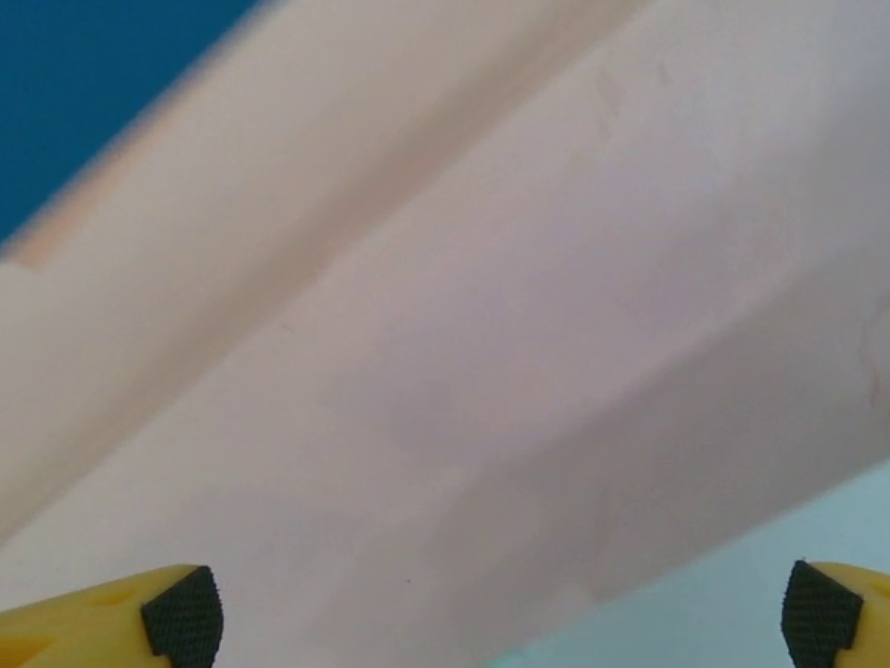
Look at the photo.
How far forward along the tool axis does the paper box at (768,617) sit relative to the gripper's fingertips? 100 mm
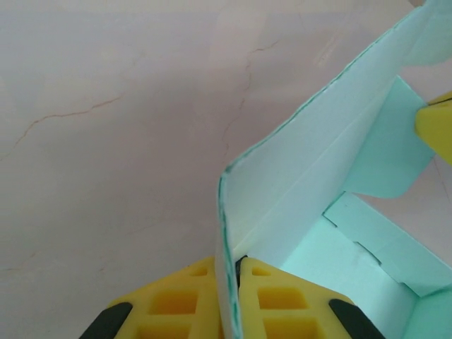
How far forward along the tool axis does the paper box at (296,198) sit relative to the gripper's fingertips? 42 mm
